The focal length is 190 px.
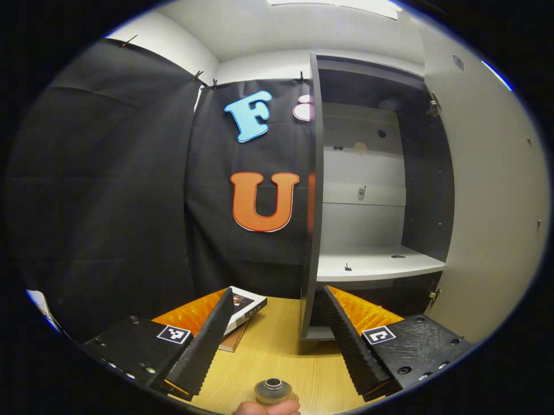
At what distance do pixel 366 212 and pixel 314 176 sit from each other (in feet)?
1.079

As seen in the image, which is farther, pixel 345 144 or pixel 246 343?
pixel 345 144

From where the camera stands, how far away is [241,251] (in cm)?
76.7

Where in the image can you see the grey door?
(492, 190)

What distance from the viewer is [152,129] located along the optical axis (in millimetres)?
574

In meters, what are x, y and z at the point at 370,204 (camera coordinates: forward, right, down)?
(0.541, 0.303, -0.010)

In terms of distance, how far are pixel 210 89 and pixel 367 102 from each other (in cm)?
85.2

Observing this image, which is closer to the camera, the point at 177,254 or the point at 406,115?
the point at 406,115

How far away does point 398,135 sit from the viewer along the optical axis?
1.740 feet

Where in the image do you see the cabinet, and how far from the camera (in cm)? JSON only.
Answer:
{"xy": [377, 266], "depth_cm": 34.3}

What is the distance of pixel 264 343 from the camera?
15.43 inches

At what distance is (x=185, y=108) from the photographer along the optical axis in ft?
2.291

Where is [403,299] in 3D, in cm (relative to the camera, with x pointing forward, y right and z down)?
(40.6, 39.4, 32.8)

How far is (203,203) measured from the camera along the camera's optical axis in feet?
2.592

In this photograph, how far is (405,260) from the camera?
356 millimetres

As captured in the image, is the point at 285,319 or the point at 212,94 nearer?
the point at 285,319

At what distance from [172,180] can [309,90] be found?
2.766 feet

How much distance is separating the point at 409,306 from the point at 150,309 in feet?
3.285

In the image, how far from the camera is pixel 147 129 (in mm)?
550
